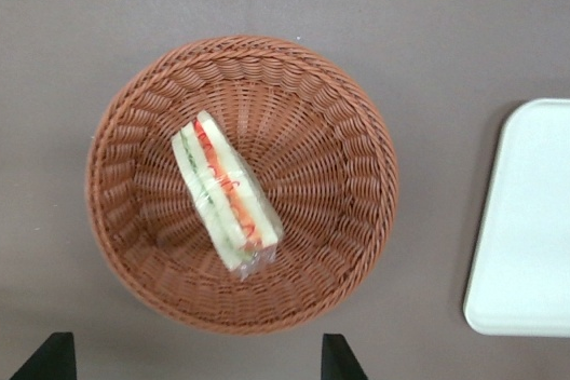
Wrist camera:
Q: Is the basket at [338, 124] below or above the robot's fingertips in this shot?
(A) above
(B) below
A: A
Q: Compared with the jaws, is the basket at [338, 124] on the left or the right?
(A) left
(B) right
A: B
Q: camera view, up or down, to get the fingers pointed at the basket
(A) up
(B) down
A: A
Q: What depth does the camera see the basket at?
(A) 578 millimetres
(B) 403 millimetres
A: B
